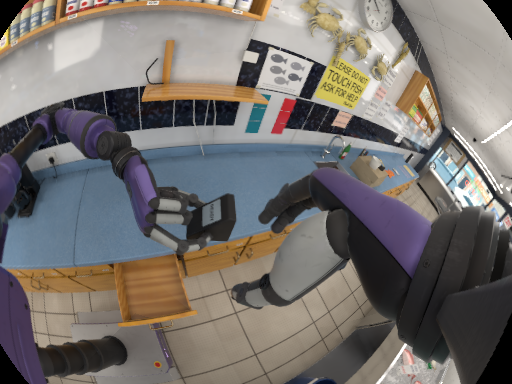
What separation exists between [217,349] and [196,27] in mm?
1957

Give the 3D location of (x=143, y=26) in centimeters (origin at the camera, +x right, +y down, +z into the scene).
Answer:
(-48.5, -71.4, 42.2)

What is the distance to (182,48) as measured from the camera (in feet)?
1.956

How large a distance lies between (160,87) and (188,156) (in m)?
0.519

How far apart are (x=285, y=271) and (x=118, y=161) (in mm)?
432

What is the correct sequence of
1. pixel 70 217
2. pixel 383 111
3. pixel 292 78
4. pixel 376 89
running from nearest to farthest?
pixel 70 217 < pixel 292 78 < pixel 376 89 < pixel 383 111

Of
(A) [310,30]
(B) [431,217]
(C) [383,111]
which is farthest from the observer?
(B) [431,217]

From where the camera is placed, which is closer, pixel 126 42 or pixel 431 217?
pixel 126 42

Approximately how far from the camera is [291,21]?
638mm

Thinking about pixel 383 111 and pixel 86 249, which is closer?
pixel 86 249

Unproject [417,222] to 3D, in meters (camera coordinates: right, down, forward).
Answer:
(0.087, 0.016, 0.068)

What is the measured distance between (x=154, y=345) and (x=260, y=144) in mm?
1552

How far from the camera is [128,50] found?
0.475 metres

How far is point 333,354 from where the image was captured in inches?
37.83

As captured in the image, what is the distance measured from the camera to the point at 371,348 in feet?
3.084

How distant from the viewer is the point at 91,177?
2.477 ft

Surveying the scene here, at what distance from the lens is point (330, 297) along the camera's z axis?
4.791 ft

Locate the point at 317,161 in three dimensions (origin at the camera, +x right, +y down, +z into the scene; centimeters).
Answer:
(55.4, -27.5, 153.7)

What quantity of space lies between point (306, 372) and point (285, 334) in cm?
39.8

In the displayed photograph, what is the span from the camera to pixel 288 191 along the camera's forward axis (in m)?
0.262

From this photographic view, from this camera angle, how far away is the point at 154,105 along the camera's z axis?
760 mm

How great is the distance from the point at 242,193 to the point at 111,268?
847 mm

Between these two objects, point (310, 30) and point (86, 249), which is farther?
point (310, 30)
